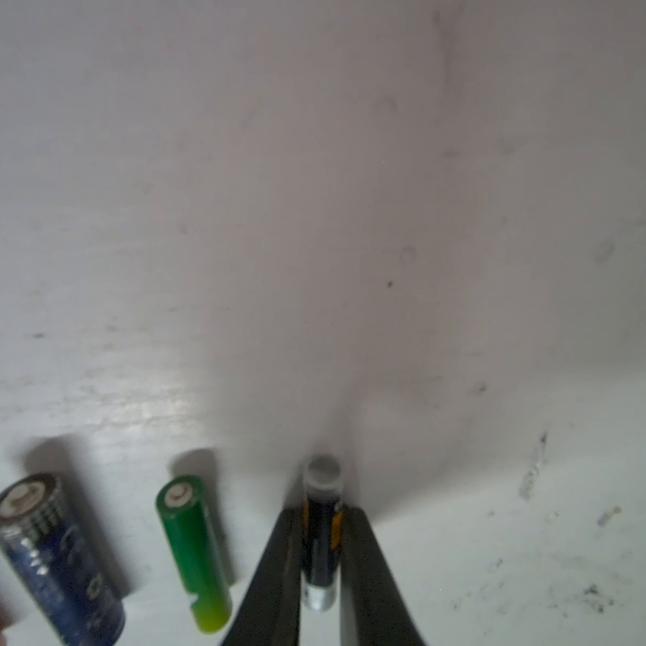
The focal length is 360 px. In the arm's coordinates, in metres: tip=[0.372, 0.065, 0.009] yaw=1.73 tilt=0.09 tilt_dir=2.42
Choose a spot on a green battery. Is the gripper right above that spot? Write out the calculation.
Green battery: at (181, 505)
Spot straight below the gripper: (317, 527)
Offset right in the image ~ -0.031 m
Offset up in the image ~ 0.018 m
Image right, in the arm's axes = (cos(yaw), sin(yaw)) = (cos(1.73), sin(1.73)) = (-0.159, 0.987)
Image up, in the arm's axes = (-sin(yaw), cos(yaw)) = (-0.987, -0.159)
Move = offset right * image right + offset up * image up = -0.031 * (-0.159, 0.987) + 0.018 * (-0.987, -0.159) = (-0.013, -0.033) m
New position = tip + move = (0.372, 0.065) + (-0.013, -0.033) = (0.359, 0.032) m
Distance to move = sqrt((-0.013)**2 + (-0.033)**2) = 0.035 m
Lined up (within 0.02 m)? 0.035 >= 0.02, so no
